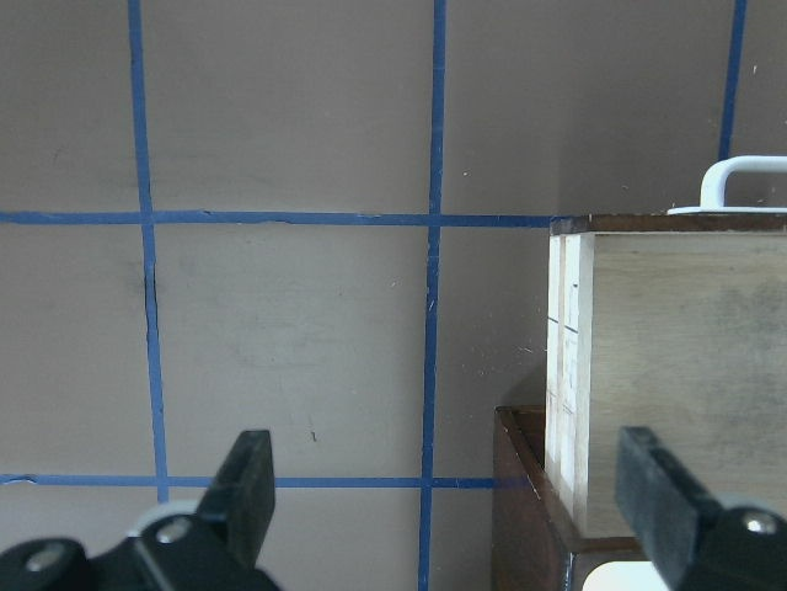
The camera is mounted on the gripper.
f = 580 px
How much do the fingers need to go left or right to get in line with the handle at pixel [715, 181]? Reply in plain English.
The lateral offset of the handle at pixel [715, 181] from the gripper fingertips is 16.8 cm to the right.
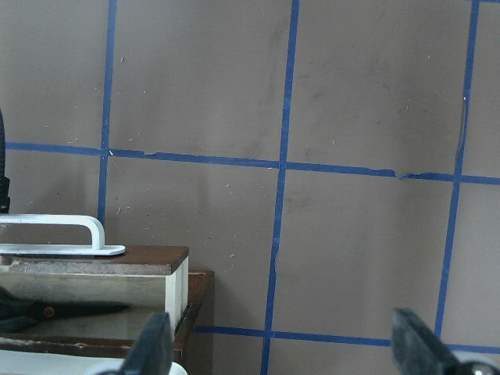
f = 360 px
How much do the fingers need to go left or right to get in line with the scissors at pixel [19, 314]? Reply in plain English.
The lateral offset of the scissors at pixel [19, 314] from the gripper fingertips is 25.9 cm to the left.
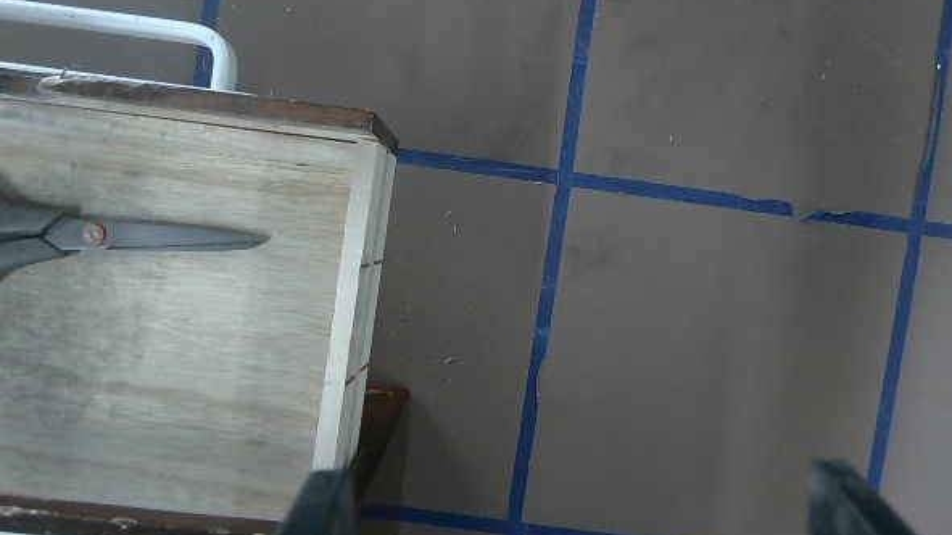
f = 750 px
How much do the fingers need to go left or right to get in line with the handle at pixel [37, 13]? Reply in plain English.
The lateral offset of the handle at pixel [37, 13] from the gripper fingertips is 23.8 cm to the left.
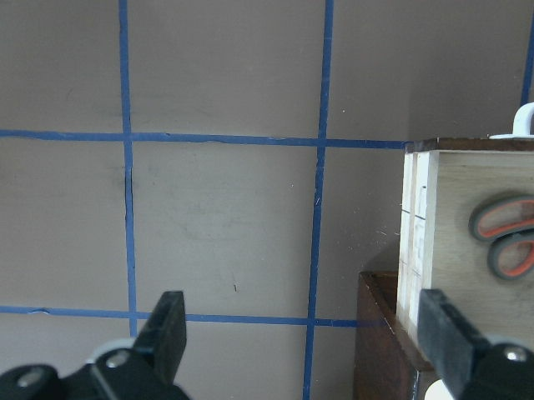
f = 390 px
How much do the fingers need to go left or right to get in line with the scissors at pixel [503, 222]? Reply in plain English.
The lateral offset of the scissors at pixel [503, 222] from the gripper fingertips is 20.3 cm to the right.
